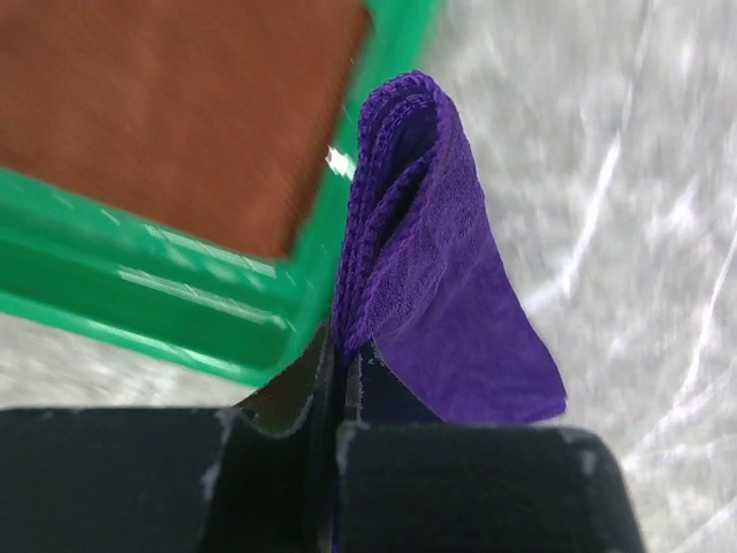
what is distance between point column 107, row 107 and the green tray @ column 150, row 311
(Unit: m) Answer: ~0.109 m
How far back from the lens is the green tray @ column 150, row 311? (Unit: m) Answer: ~0.247 m
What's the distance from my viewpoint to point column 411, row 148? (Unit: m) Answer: ~0.139 m
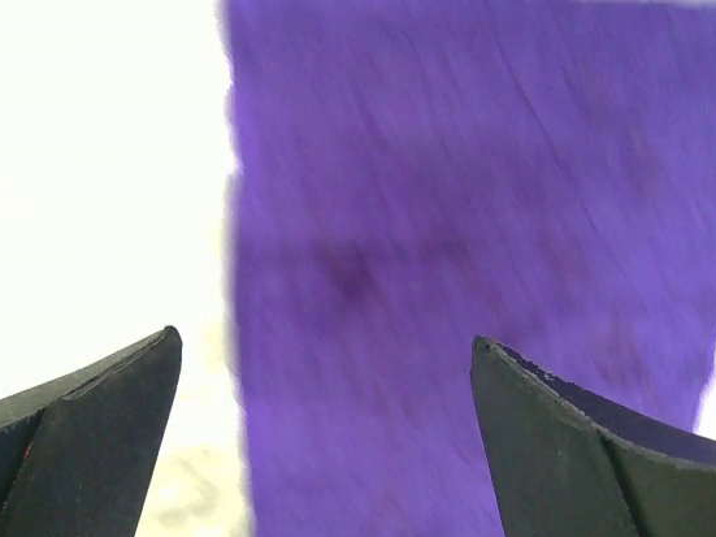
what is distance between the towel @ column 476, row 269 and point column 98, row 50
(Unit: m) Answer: ~0.200 m
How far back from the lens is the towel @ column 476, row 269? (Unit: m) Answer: ~0.265 m
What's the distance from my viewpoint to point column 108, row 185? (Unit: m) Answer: ~0.222 m
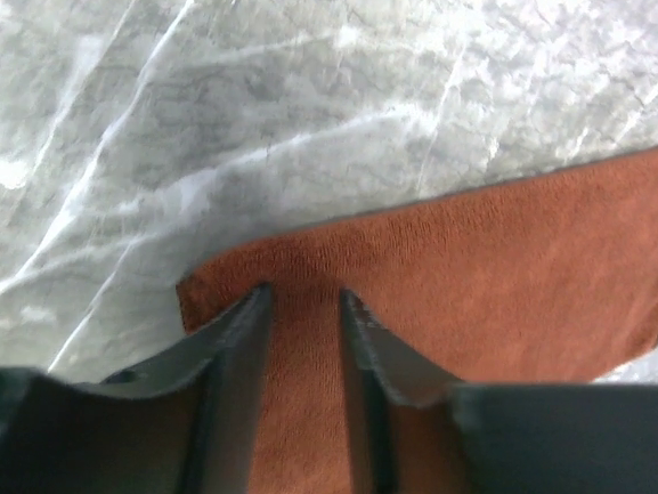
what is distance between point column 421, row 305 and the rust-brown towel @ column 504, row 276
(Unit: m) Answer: ~0.049 m
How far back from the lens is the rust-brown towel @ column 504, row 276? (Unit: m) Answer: ~0.212 m
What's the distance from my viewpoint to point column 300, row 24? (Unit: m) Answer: ~0.127 m
